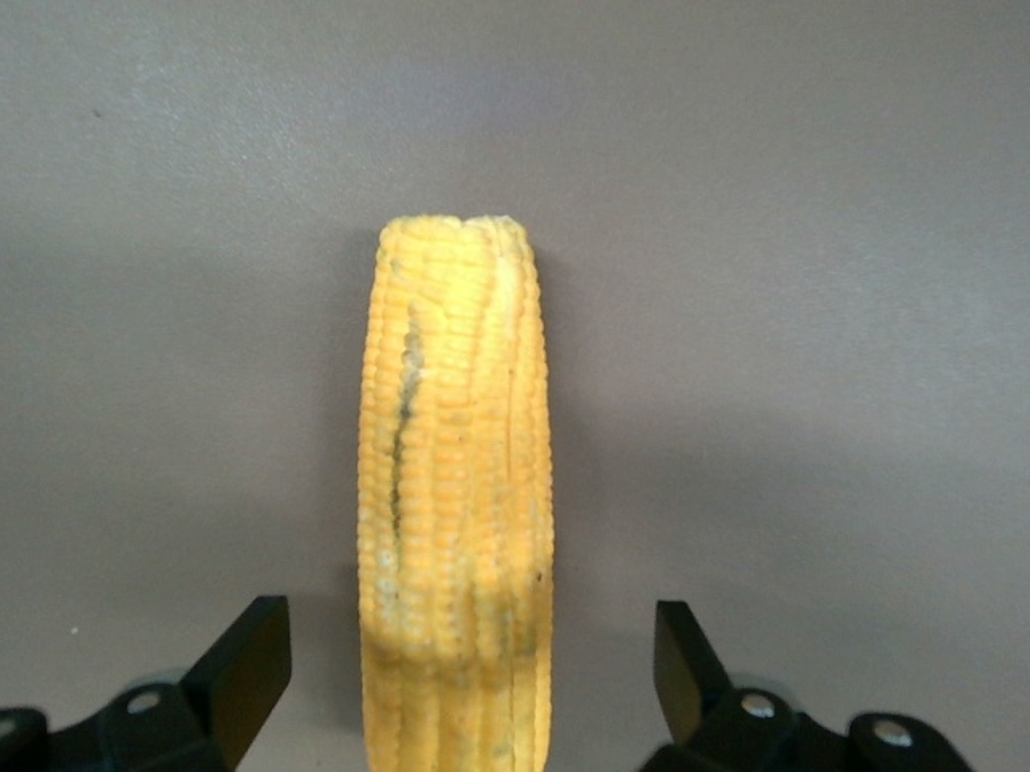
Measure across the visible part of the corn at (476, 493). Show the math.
Actual size ≈ 4.6 cm
Opposite edges: (359, 493), (551, 493)
Size in pixels = 551 - 359 = 192 px
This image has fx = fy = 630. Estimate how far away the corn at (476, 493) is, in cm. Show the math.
Depth = focal length · actual size / size in pixels = 630 · 4.6 / 192 = 15.1 cm
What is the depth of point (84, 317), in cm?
16.8
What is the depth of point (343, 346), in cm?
17.4
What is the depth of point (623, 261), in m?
0.17
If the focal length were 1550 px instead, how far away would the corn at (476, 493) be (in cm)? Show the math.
Depth = focal length · actual size / size in pixels = 1550 · 4.6 / 192 = 37.1 cm
